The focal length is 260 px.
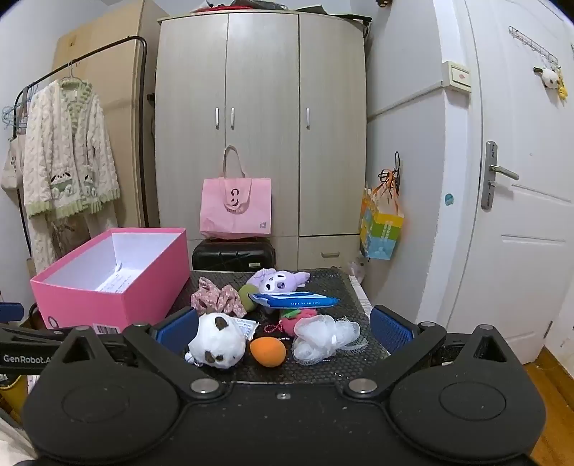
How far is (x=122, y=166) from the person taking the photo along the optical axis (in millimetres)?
1205

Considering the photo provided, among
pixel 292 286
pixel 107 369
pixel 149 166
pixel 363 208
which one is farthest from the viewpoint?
pixel 149 166

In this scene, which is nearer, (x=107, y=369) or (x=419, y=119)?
(x=107, y=369)

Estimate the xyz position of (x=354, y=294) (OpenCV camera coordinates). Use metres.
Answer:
(0.143, 0.090, 0.517)

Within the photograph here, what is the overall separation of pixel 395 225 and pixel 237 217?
25.61 inches

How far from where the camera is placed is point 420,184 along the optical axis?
31.45 inches

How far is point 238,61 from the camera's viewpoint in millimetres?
1021

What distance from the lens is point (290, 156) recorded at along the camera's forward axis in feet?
3.977

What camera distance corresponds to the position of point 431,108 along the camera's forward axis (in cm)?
66.8

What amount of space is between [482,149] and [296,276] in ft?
2.314

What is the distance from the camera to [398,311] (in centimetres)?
97.1

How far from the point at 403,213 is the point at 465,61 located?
2.012 ft

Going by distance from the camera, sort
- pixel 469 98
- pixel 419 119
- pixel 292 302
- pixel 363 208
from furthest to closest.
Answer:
1. pixel 363 208
2. pixel 419 119
3. pixel 469 98
4. pixel 292 302

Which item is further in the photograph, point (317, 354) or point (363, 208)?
point (363, 208)

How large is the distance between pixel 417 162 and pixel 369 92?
2.144 feet

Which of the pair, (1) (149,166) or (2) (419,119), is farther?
(1) (149,166)

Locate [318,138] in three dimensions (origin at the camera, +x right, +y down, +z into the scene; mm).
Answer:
(167, -528, 1200)

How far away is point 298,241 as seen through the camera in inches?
53.74

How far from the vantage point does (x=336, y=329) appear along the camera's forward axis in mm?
326

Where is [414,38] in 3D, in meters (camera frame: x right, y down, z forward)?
(0.474, -0.760, 0.653)

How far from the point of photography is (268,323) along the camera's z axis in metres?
0.427

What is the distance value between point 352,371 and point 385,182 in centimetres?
84.1

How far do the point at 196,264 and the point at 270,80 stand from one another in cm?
90.8
